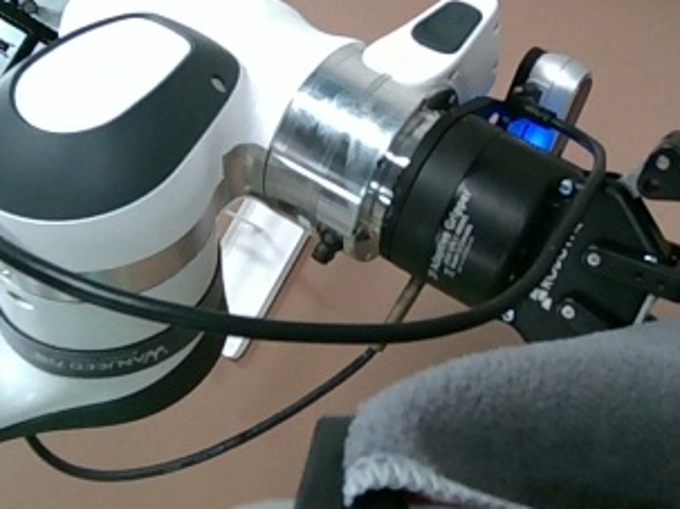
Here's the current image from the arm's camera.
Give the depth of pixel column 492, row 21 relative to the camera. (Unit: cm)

37.5 cm

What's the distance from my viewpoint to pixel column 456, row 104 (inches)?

14.2 in

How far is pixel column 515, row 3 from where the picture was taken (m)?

0.787 m

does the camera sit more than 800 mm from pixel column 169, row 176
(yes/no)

No

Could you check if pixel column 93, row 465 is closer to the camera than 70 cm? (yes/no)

No

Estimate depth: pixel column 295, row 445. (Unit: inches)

30.5 in

